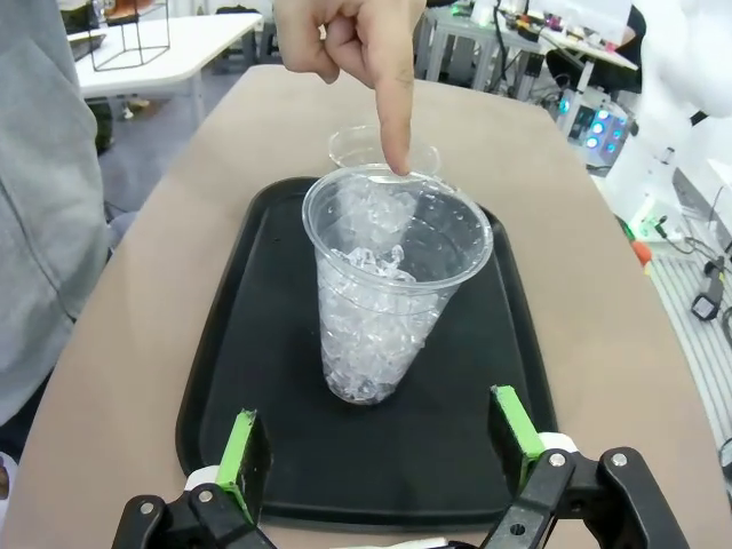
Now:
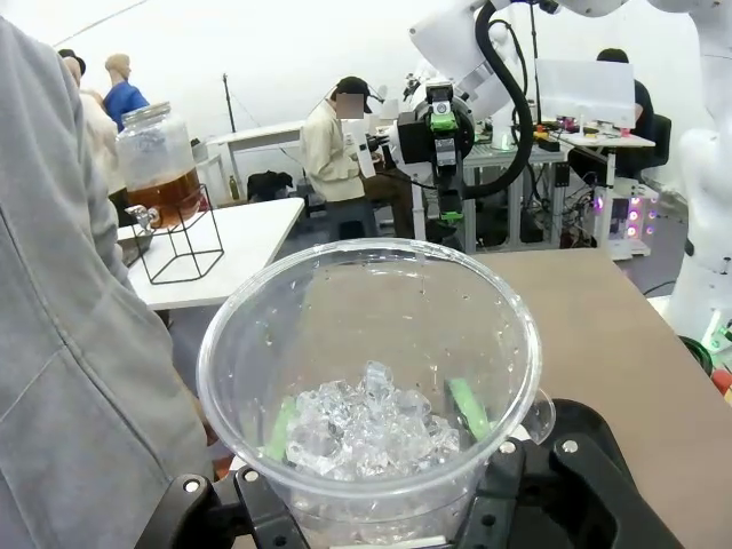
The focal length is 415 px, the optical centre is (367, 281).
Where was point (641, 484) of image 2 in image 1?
[532, 299]
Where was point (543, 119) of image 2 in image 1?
[530, 12]
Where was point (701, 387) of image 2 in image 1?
[617, 242]
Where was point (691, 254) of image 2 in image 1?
[635, 134]
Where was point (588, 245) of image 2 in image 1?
hidden
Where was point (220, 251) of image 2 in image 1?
[166, 46]
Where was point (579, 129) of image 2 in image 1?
[562, 29]
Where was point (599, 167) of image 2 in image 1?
[575, 72]
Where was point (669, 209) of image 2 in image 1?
hidden
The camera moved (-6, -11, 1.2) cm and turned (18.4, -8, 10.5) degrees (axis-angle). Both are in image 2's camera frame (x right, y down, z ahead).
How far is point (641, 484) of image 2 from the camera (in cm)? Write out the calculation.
Same point in image 1: (532, 299)
Lens distortion: too large to triangulate
Depth by eye ≈ 32.2 cm
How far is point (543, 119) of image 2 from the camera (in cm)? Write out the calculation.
Same point in image 1: (530, 12)
Lens distortion: too large to triangulate
Depth by eye ≈ 217.0 cm
